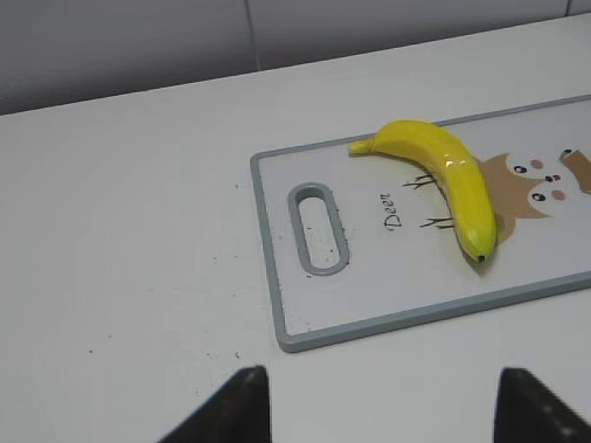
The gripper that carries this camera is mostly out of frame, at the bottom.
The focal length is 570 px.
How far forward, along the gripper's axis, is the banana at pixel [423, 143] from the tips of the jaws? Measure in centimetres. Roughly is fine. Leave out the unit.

40

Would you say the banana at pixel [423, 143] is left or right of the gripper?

right

